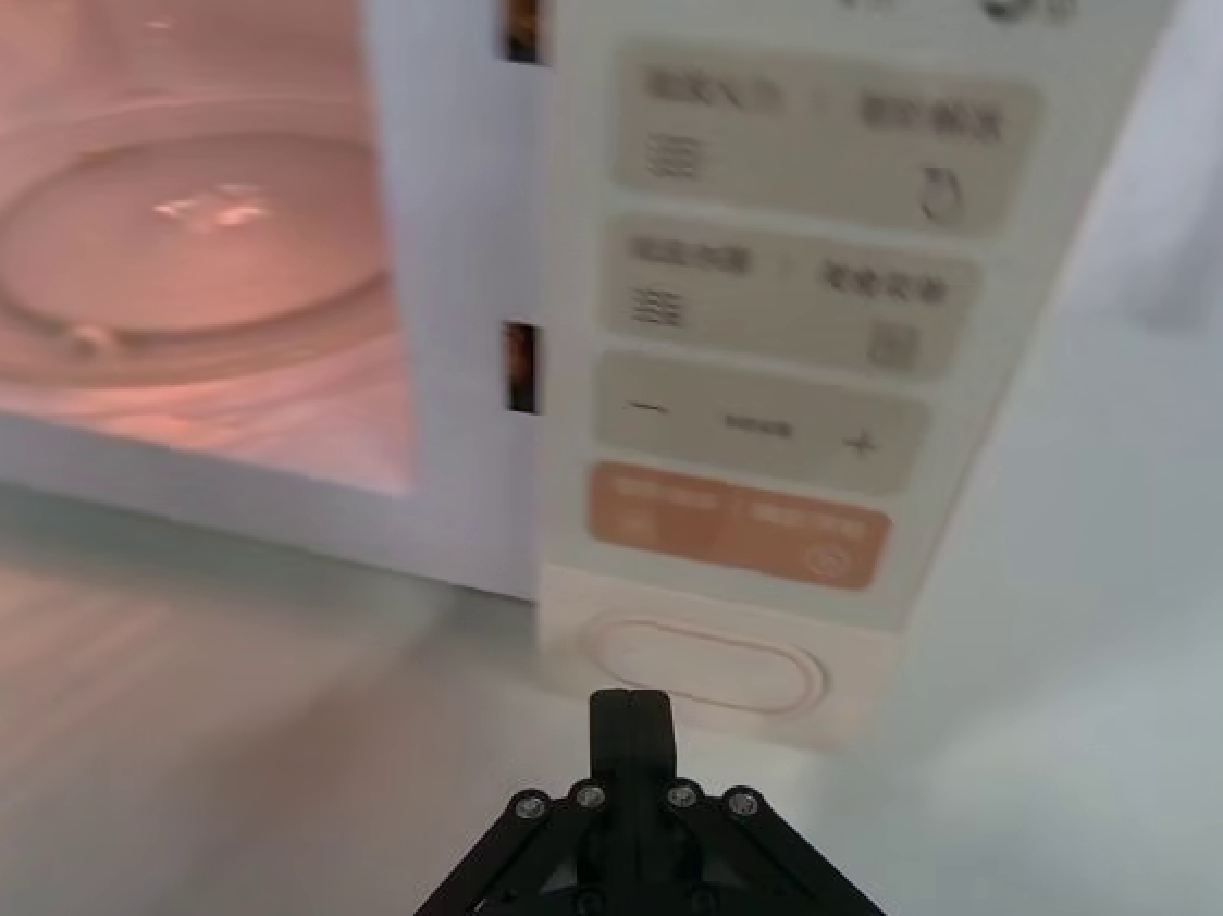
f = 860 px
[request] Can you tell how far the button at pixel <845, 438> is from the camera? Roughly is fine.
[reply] 16 centimeters
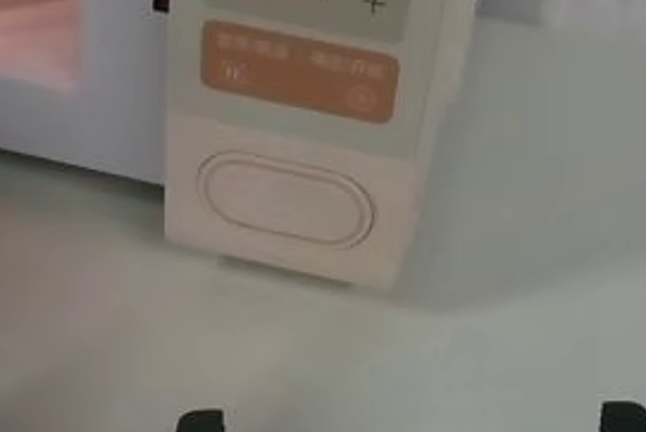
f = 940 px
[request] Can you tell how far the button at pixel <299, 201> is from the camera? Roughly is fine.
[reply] 30 centimeters
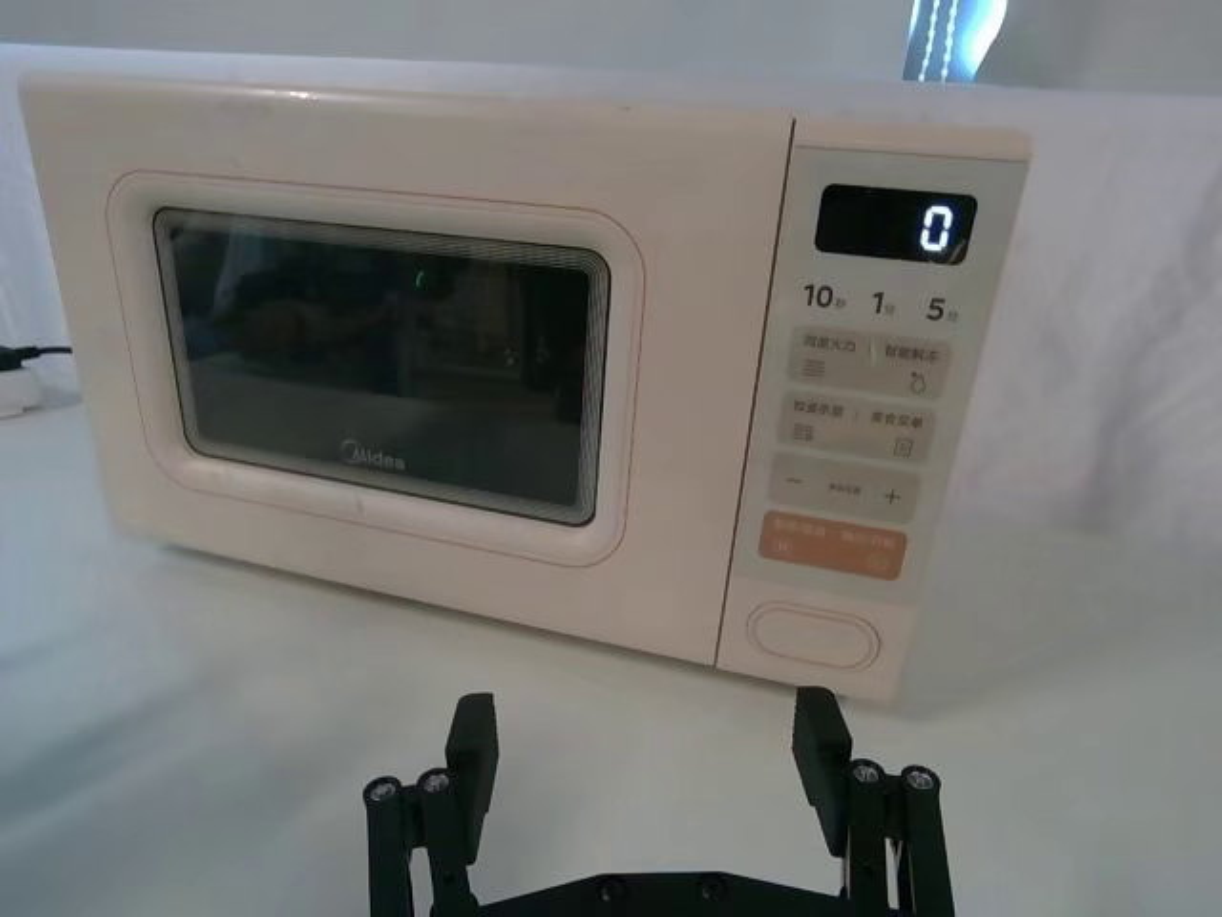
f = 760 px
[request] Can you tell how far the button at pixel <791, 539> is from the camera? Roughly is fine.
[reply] 32 centimeters
